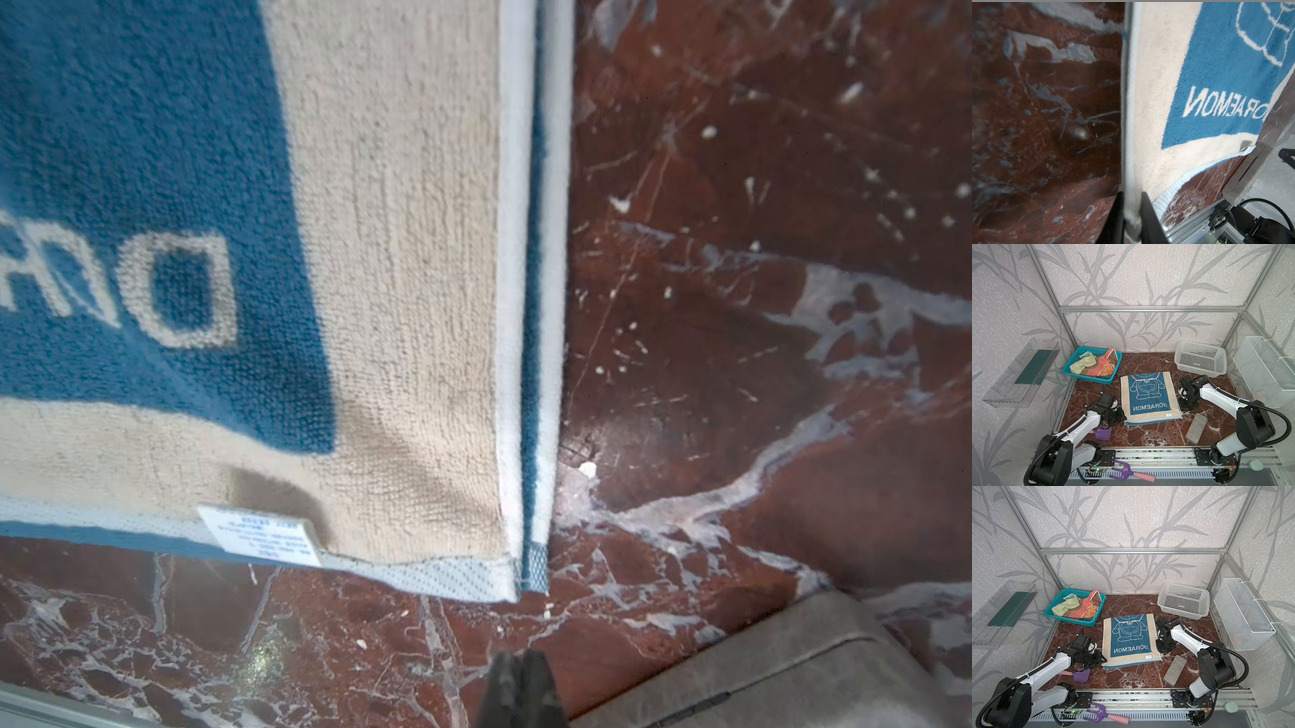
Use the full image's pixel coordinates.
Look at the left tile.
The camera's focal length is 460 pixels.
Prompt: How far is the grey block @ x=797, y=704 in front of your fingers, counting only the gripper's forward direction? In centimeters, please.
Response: The grey block @ x=797, y=704 is 1.2 cm ahead.

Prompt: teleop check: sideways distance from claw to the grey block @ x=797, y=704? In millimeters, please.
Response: I'd say 76 mm right.

